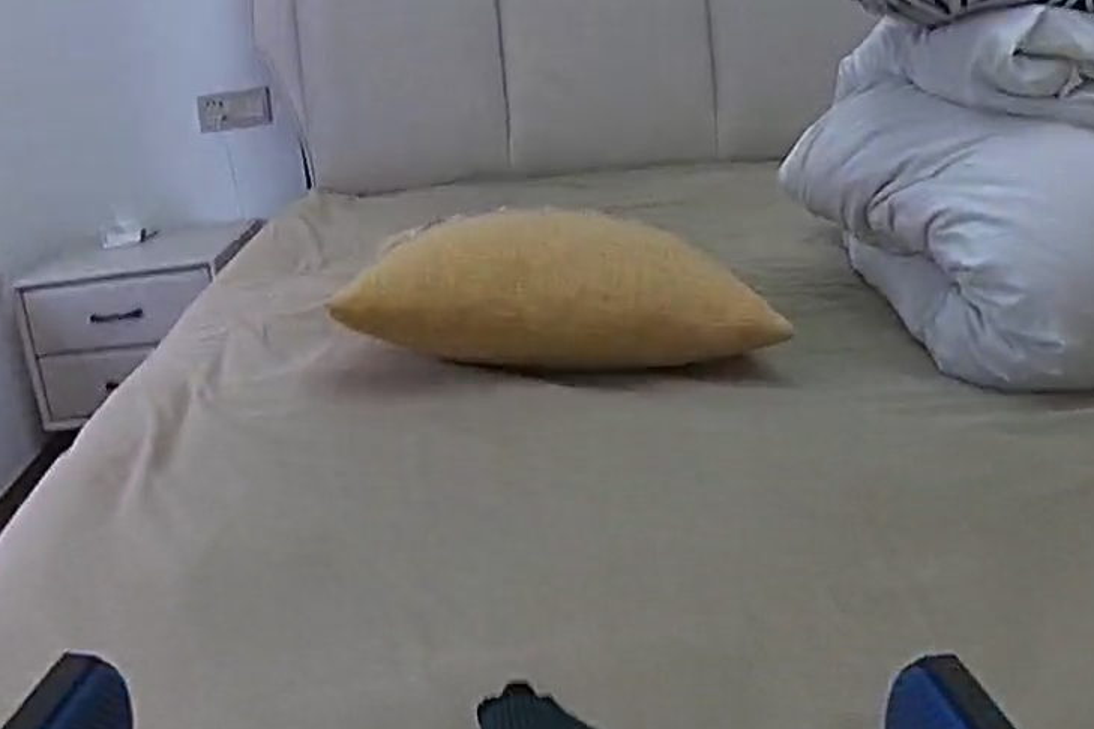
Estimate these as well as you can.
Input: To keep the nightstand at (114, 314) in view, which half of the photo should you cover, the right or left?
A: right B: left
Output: A: right
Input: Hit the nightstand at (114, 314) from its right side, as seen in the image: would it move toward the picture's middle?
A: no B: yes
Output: A: no
